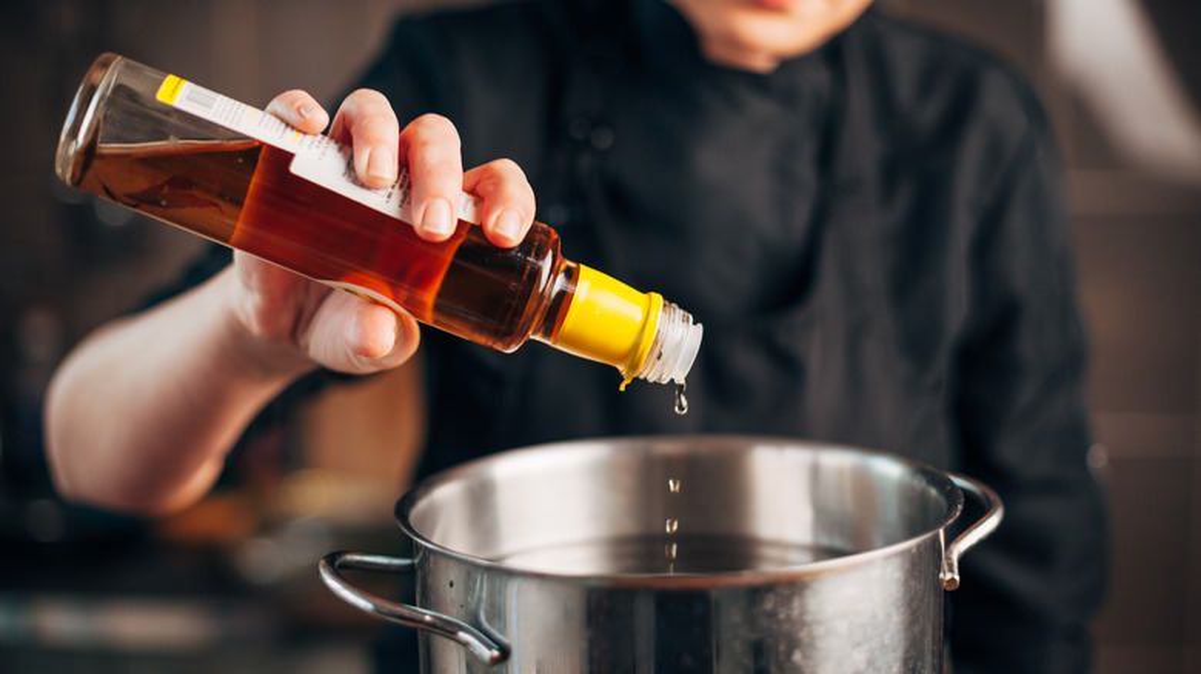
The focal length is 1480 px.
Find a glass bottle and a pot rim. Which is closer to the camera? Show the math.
Glass bottle: pixel (347, 225), depth ≈ 51.7 cm
Pot rim: pixel (684, 582), depth ≈ 43.7 cm
Depths: 43.7 < 51.7
Closer: pot rim
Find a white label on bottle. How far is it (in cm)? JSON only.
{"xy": [304, 150], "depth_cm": 49.4}
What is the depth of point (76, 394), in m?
0.728
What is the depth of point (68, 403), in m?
0.732
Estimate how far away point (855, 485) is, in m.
0.573
